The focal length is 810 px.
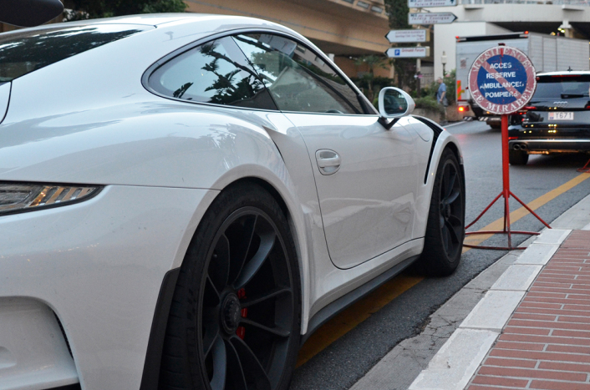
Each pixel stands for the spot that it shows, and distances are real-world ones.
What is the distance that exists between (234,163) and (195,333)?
1.79 ft

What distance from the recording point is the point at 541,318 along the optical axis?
3.92 m

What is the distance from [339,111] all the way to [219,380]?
5.46 ft

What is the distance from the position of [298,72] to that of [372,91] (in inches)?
1520

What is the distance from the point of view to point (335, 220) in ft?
10.7

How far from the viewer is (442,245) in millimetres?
4802

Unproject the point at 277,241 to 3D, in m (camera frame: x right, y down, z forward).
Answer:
(-0.06, 0.16, 2.77)

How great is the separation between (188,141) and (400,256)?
202cm

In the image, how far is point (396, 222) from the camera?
13.2 feet

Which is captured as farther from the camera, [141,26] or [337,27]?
[337,27]

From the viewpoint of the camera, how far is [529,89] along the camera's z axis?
22.0ft

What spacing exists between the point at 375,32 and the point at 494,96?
1569 inches

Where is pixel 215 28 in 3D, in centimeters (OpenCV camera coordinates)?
(-31, -65, 310)

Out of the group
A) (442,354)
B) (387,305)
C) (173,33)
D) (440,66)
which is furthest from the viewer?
(440,66)

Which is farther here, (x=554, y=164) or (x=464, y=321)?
(x=554, y=164)

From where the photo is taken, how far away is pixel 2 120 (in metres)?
2.15

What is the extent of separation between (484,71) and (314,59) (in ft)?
10.9

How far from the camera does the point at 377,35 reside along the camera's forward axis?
151ft

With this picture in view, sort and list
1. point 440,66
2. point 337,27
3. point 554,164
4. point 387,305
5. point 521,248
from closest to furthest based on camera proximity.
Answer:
point 387,305
point 521,248
point 554,164
point 337,27
point 440,66

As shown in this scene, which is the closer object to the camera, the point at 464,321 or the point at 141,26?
the point at 141,26

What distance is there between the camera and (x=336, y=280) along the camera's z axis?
3.30 m

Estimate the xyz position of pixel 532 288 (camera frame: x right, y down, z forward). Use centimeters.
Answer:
(131, 51, 452)

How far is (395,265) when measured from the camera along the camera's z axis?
4.12m
